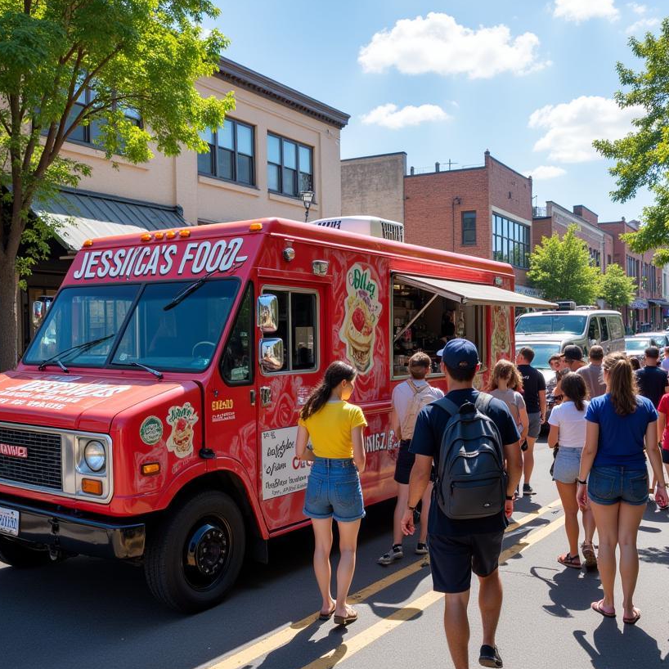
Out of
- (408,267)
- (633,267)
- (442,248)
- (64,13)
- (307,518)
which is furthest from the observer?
(633,267)

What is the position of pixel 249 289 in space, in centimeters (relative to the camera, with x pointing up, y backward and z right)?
(35, -547, -65)

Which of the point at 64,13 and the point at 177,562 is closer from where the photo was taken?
the point at 177,562

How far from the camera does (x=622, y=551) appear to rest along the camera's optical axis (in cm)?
483

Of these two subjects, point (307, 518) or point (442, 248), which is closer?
point (307, 518)

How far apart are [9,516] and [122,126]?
25.1ft

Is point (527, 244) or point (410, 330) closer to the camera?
point (410, 330)

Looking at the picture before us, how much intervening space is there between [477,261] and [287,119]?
1321 cm

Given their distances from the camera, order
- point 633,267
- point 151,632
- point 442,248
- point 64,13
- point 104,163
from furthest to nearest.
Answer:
1. point 633,267
2. point 442,248
3. point 104,163
4. point 64,13
5. point 151,632

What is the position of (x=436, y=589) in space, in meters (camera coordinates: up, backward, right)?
(-1.38, -3.85, 0.55)

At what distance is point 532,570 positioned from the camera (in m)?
6.02

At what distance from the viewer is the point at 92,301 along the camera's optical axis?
20.2ft

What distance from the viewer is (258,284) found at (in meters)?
5.57

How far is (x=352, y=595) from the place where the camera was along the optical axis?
5.45 meters

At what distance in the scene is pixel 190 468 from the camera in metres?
4.96

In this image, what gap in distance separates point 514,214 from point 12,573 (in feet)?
115

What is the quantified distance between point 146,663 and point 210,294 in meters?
2.60

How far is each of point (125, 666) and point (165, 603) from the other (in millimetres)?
703

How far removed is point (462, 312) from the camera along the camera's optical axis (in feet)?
30.5

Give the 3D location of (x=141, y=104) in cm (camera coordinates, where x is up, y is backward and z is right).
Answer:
(347, -1083, -289)

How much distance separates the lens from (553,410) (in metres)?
6.13

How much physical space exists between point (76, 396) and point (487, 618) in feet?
10.2

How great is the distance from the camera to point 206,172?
1829 centimetres
